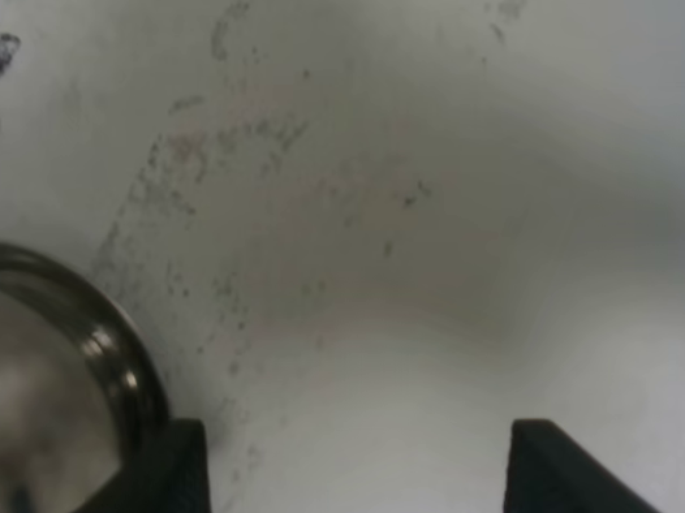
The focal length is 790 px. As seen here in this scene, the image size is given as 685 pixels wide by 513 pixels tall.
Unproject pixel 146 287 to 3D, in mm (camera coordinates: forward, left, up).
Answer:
(187, 46, -7)

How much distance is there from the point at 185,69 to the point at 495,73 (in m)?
0.068

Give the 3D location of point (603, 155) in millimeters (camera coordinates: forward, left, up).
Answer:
(160, -53, 20)

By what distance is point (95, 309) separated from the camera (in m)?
0.187

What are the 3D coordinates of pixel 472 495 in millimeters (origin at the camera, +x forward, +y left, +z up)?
(178, -29, -54)

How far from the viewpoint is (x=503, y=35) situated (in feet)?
0.527

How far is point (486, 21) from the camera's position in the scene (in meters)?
0.161

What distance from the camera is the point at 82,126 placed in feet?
0.601

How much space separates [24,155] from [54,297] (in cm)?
3.4

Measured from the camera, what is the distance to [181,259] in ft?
0.602

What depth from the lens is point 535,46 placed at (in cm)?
15.9

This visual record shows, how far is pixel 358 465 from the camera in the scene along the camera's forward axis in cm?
18.3

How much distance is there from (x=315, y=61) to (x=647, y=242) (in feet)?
0.257

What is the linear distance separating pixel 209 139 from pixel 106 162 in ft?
0.085

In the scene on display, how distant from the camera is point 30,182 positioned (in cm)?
18.8

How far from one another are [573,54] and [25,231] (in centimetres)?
13.1

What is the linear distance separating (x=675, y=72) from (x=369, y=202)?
0.066 m

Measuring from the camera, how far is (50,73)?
0.183 meters
